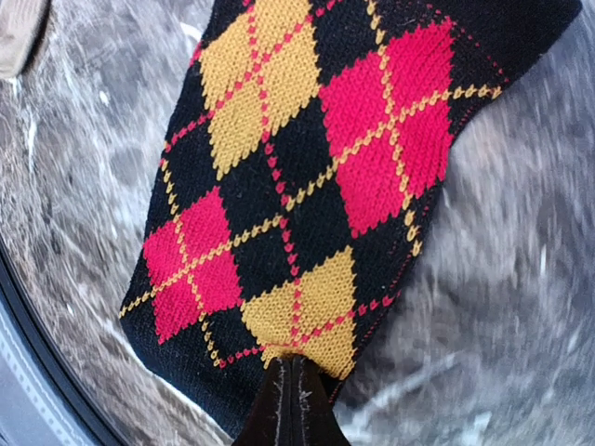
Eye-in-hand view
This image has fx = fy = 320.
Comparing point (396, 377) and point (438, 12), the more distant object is point (396, 377).
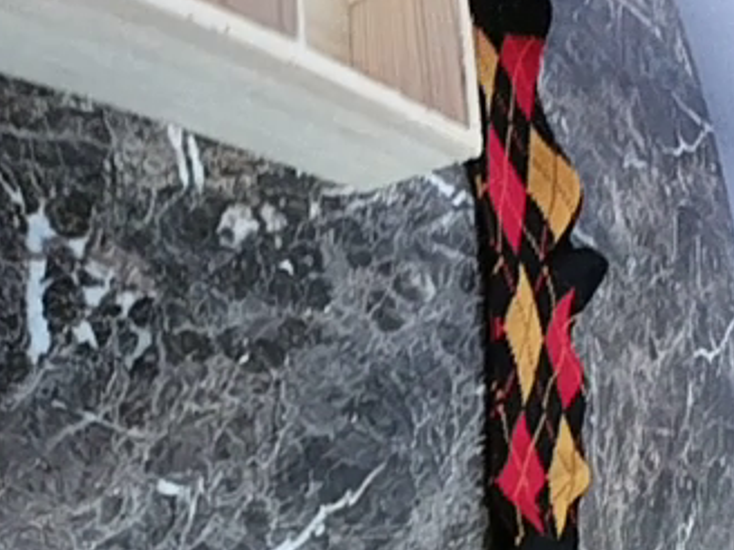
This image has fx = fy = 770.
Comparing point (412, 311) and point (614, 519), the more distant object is point (614, 519).
